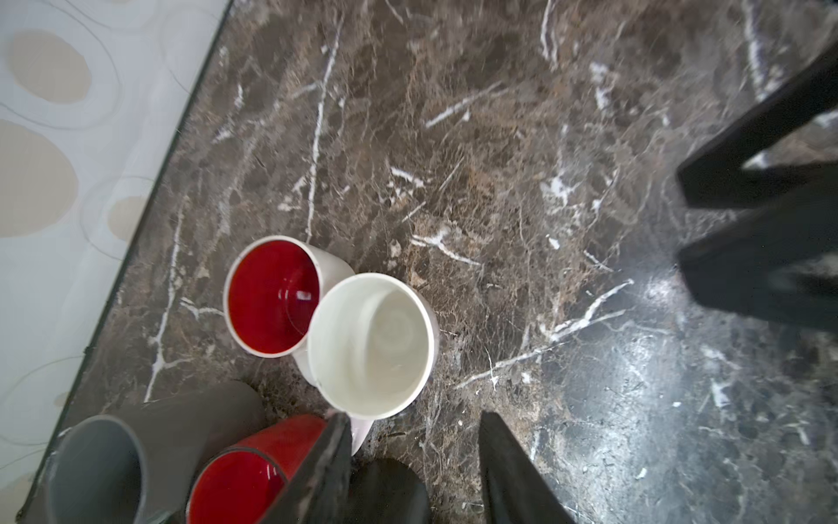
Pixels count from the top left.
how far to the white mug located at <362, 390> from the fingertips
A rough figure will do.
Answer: 11 centimeters
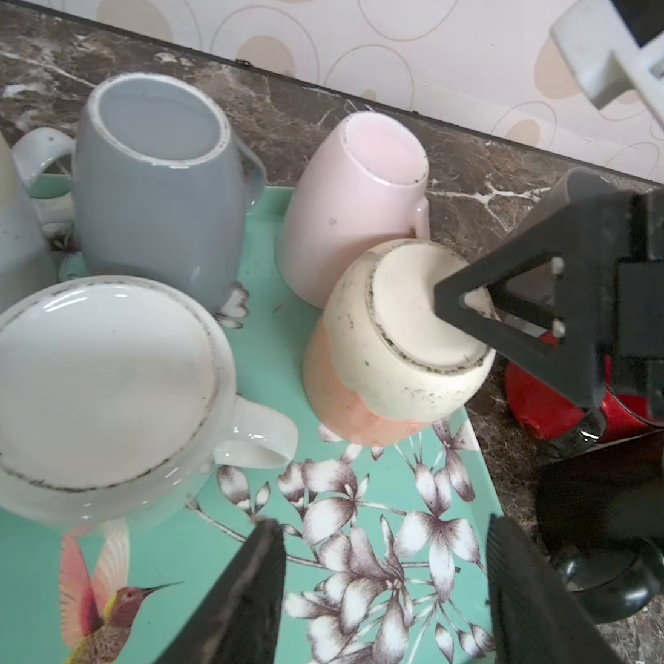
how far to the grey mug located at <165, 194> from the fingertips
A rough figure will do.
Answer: 15 centimeters
